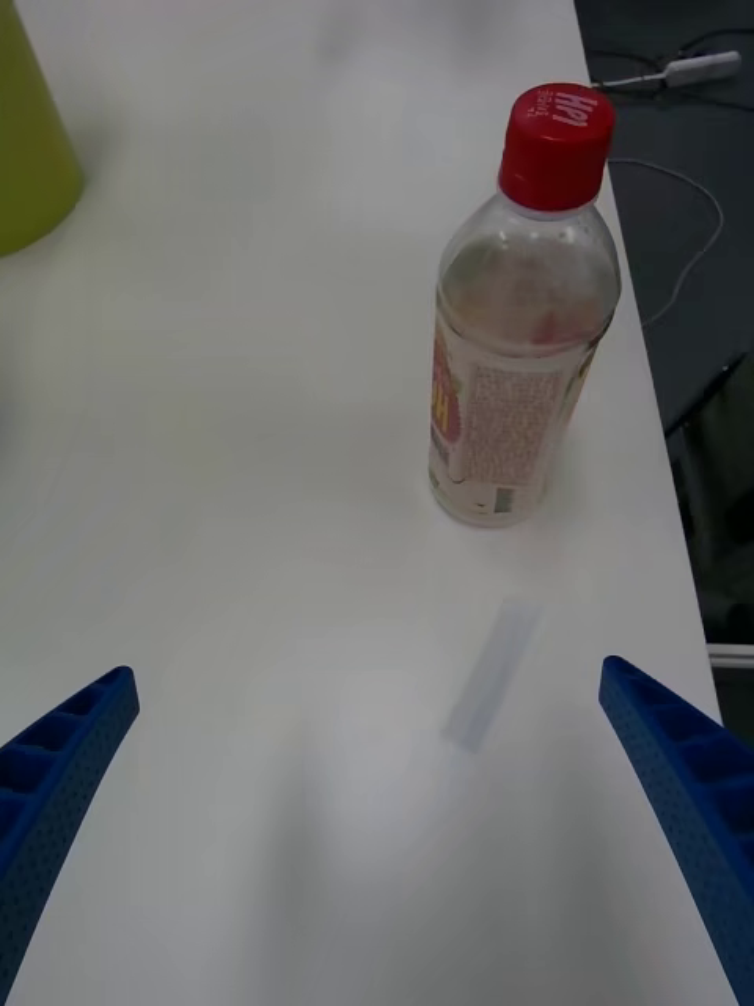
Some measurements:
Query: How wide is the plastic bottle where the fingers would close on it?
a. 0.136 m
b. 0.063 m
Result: b
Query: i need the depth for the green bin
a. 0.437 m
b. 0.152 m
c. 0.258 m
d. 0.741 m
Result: a
